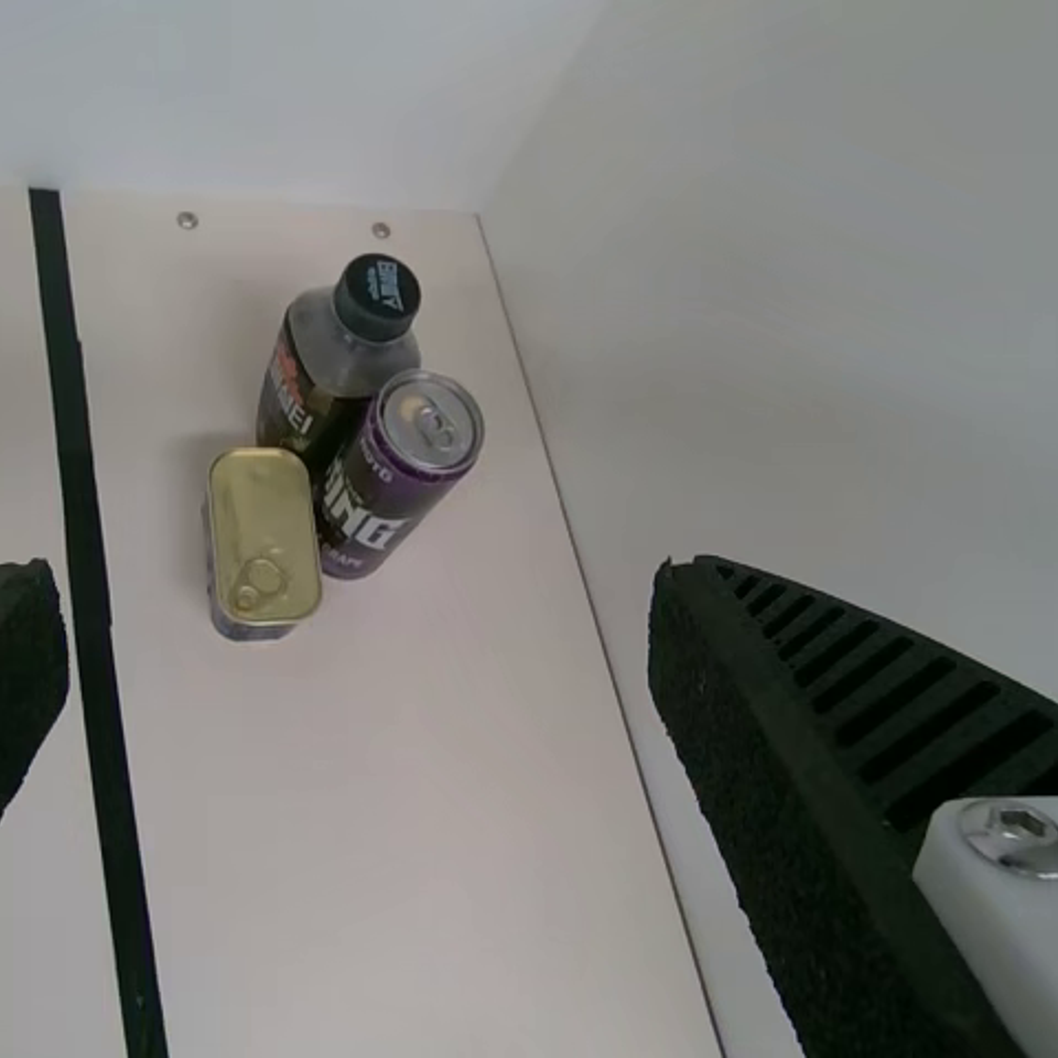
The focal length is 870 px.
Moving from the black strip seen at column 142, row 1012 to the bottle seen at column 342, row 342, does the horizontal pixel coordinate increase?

yes

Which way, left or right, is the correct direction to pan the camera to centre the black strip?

left

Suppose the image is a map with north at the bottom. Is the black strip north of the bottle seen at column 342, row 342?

yes

